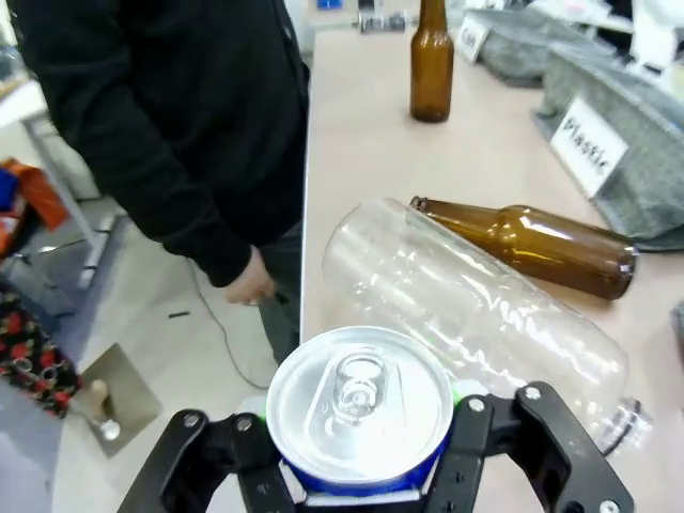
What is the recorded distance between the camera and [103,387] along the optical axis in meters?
1.151

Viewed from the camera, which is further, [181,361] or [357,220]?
[181,361]

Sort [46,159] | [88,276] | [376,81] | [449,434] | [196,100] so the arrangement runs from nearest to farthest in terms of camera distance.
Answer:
1. [449,434]
2. [196,100]
3. [376,81]
4. [46,159]
5. [88,276]

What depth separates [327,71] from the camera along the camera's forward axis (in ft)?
2.031

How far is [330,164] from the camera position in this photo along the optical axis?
0.422 metres

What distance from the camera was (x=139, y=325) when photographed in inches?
54.29

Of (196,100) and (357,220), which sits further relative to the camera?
(196,100)

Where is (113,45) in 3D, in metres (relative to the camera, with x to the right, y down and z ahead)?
(-0.231, -0.218, 0.297)

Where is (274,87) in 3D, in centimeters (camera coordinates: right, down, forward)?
(-9.5, -23.8, 48.6)

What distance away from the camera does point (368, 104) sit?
51.6cm

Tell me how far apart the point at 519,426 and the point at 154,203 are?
1.353ft

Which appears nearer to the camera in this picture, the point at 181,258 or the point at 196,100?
the point at 196,100

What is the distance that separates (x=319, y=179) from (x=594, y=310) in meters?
0.298

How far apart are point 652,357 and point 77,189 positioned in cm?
249.8

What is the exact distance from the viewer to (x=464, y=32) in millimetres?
647

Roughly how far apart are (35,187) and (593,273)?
1.842 m

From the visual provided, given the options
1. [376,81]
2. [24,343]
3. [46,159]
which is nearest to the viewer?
[376,81]

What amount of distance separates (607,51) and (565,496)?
2.423ft

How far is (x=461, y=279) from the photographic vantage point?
0.691ft

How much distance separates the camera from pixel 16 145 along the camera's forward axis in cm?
142.7

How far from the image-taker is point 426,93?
0.438m

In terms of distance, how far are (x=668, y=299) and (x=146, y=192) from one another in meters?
0.538

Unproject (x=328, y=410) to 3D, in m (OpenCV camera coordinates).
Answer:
(-0.004, 0.040, 0.099)
